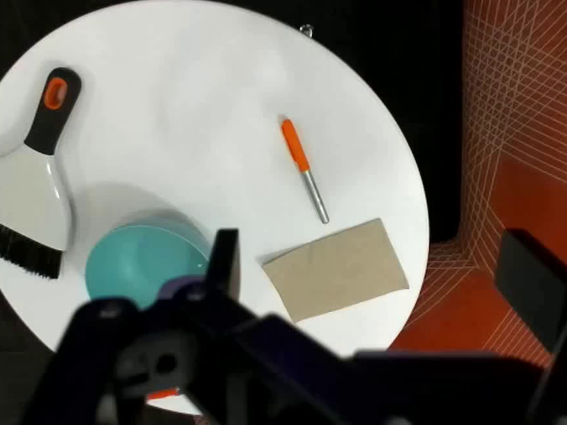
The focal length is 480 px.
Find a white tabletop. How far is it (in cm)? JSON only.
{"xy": [201, 79], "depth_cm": 54.1}
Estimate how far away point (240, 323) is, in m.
0.098
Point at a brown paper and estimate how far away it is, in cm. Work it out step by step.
Location: (338, 273)
Opposite edges: (277, 290), (395, 252)
Size in pixels = √((395 − 277)² + (290 − 252)²) = 124 px
Real size ≈ 16.6 cm
Distance from the camera = focal length × real size ÷ size in pixels = 480 × 16.6 ÷ 124 = 64.3 cm
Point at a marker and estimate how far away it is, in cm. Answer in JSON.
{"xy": [304, 168], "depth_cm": 57.1}
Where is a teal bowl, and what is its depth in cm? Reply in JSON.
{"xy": [133, 260], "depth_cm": 64.1}
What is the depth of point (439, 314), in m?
1.000
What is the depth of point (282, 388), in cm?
8.1
